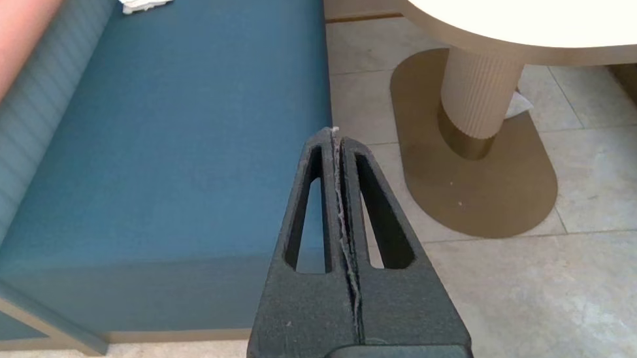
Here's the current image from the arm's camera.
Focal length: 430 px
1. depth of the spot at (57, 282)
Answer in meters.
0.59 m
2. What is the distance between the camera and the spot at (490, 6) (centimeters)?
39 cm
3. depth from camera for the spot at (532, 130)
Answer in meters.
1.27 m
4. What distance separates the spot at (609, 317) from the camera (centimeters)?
96 cm
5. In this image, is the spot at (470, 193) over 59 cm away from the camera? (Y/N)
Y
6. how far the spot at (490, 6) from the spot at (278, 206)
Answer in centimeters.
36 cm
